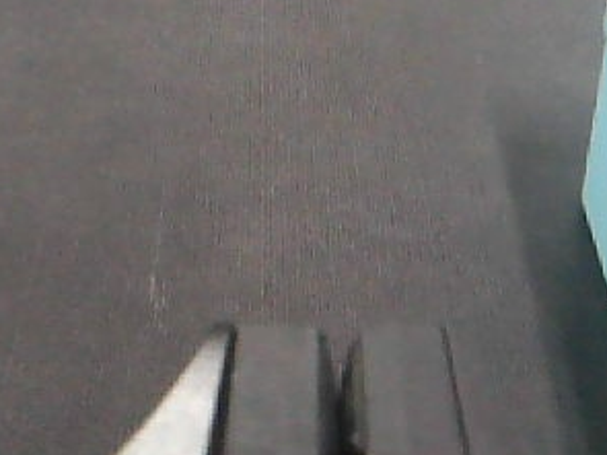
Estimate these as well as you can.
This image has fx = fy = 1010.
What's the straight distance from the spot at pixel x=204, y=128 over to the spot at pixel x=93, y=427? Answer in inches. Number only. 6.8
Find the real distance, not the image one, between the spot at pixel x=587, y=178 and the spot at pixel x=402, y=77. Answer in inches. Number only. 5.0
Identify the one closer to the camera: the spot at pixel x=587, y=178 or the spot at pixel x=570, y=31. spot at pixel x=587, y=178
